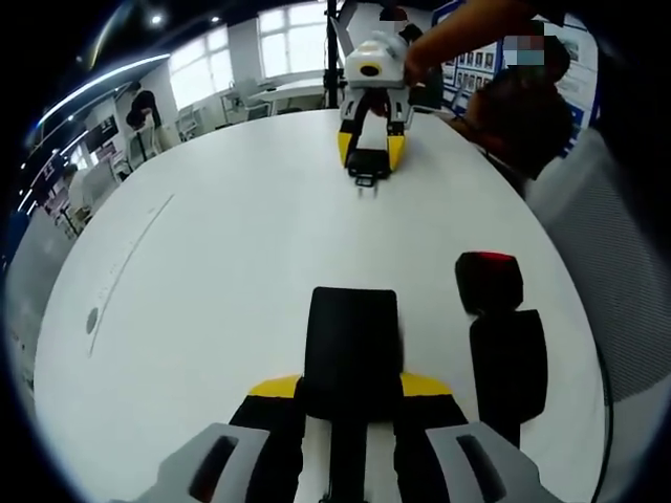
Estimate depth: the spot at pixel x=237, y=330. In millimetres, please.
144 millimetres from the camera.

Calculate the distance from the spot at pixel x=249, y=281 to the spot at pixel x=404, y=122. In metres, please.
approx 0.259 metres

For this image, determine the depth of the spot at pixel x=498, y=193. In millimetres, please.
Around 247 millimetres.

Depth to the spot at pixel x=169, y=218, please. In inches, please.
Approximately 9.5 inches.

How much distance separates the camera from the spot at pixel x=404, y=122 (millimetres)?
Maybe 232 millimetres.

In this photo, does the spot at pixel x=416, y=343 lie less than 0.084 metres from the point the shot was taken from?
no

